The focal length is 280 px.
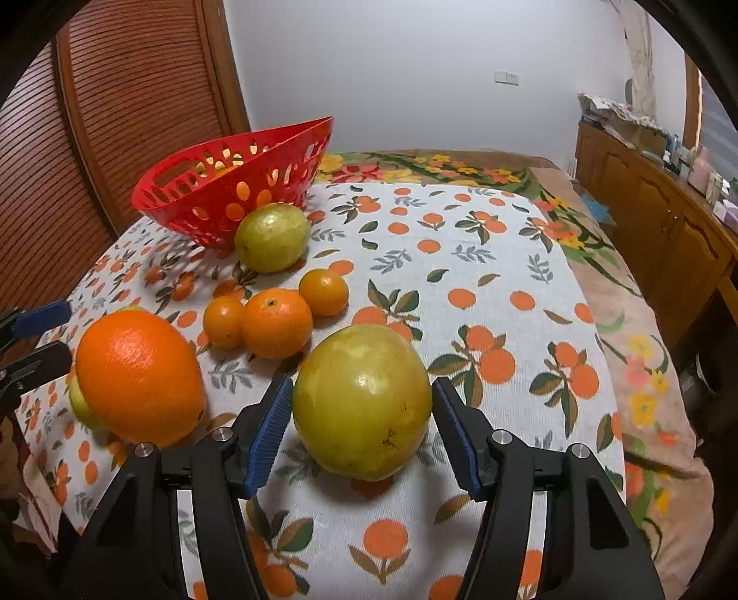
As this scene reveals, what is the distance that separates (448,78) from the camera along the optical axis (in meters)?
1.385

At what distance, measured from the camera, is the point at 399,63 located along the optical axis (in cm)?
137.4

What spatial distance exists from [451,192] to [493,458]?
31.7cm

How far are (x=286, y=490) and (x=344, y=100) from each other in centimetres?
219.9

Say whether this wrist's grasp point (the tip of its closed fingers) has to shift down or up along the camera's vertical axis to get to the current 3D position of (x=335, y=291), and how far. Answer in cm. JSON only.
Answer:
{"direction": "up", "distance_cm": 4.6}

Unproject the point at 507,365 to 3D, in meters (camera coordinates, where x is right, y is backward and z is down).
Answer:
(0.091, -0.158, 0.037)

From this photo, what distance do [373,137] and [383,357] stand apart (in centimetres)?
215.9

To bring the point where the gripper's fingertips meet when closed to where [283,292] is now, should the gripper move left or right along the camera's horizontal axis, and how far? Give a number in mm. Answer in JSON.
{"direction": "left", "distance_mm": 49}

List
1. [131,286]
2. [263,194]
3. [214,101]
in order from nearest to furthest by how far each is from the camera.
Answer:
[263,194], [131,286], [214,101]

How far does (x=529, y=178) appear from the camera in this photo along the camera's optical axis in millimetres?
962

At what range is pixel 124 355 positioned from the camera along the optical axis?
0.332 feet

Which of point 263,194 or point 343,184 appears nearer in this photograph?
point 263,194

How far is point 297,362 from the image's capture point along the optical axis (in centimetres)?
17.7

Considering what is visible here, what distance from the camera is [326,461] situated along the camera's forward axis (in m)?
0.097

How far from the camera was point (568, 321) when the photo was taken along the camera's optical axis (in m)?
0.172

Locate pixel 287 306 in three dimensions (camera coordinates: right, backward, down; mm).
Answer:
(-43, -163, 0)

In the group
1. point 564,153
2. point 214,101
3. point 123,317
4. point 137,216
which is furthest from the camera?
point 564,153

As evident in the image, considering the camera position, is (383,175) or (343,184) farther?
(383,175)

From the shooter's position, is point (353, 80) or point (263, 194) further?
point (353, 80)

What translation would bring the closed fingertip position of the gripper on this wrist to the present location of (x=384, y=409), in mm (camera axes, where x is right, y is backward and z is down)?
(7, 34, 0)

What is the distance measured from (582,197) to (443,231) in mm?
1736

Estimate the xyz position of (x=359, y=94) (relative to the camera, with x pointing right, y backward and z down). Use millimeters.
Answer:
(-15, -1604, -1492)

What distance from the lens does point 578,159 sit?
1408 mm

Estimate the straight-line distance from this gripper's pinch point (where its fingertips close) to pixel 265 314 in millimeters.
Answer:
72

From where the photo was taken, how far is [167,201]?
27.8 centimetres

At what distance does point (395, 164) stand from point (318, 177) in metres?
0.338

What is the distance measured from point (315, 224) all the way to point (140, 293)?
0.721 feet
